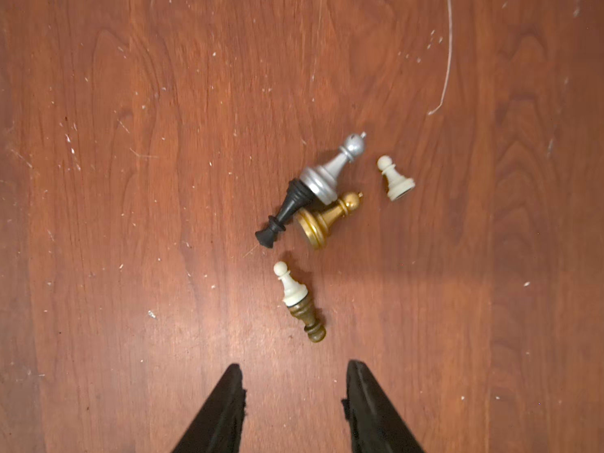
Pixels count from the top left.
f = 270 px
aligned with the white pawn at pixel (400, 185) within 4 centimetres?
no

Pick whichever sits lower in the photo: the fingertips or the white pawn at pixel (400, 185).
the fingertips

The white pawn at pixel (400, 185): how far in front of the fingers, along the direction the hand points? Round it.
3 inches

